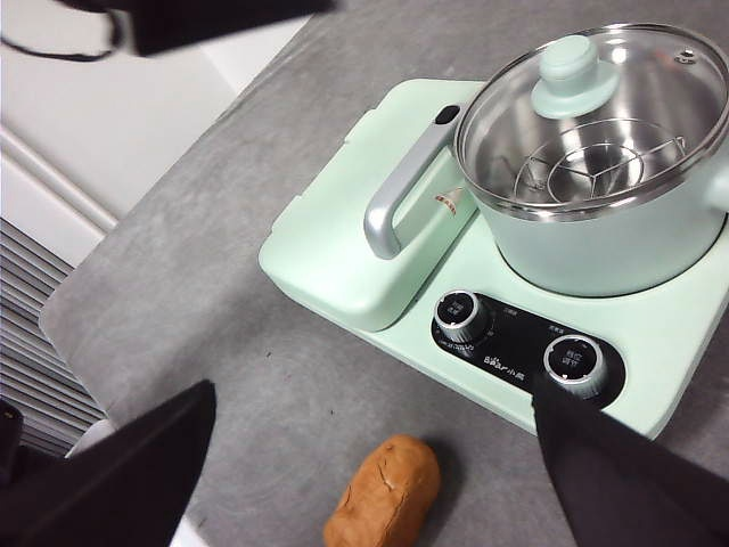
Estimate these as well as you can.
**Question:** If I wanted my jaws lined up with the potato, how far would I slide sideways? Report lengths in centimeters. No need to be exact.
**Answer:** right by 1

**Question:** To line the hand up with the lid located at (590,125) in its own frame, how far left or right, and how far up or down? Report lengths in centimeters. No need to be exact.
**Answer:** right by 14; up by 4

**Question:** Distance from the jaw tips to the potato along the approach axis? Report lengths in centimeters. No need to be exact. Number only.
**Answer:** 15

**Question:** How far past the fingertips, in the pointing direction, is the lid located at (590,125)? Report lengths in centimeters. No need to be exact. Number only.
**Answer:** 23

